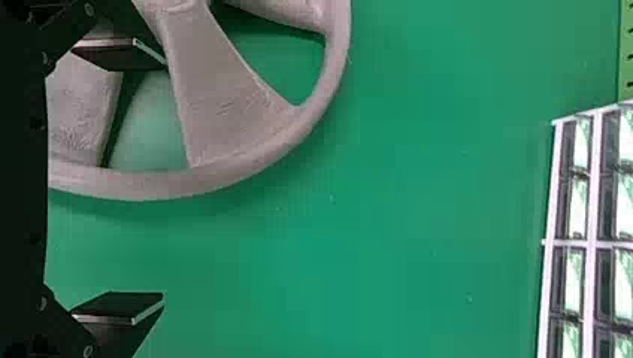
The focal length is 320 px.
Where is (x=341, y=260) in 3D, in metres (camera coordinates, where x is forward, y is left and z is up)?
(0.289, -0.021, -0.070)

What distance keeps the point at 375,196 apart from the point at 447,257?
0.343ft

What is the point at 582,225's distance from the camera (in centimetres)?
35.6

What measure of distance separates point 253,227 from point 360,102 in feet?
0.53

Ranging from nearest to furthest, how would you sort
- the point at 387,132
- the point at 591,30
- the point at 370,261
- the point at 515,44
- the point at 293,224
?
the point at 293,224, the point at 370,261, the point at 387,132, the point at 515,44, the point at 591,30

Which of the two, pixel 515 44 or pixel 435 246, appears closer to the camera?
pixel 435 246

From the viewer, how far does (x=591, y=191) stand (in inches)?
14.07

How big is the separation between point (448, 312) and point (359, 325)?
0.10 m

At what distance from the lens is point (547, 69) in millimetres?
444

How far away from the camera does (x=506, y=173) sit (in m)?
0.39

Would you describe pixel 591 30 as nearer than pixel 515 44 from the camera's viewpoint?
No

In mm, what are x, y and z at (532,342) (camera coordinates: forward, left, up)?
(363, -244, -183)

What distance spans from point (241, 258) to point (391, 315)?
15.1 centimetres

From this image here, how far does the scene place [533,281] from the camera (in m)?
0.38

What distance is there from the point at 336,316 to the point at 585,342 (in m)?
0.26

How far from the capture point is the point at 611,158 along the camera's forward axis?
1.152 ft

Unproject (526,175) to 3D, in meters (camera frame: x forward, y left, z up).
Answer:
(0.398, -0.259, 0.009)

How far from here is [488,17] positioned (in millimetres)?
413

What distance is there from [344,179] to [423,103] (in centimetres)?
13.2

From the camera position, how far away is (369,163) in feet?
1.03

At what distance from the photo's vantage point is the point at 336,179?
29.8cm

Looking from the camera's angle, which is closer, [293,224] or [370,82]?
[293,224]

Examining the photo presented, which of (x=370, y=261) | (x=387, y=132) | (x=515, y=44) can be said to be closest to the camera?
(x=370, y=261)
